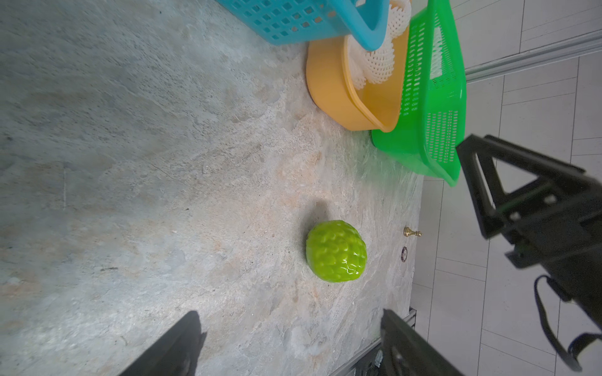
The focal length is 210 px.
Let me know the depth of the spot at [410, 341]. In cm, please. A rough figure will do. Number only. 7
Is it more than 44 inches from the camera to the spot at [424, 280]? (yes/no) No
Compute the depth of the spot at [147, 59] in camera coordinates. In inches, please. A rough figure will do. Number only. 6
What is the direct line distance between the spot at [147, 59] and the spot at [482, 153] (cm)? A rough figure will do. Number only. 29
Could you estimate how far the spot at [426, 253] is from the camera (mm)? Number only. 682
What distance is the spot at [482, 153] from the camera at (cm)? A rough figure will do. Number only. 20
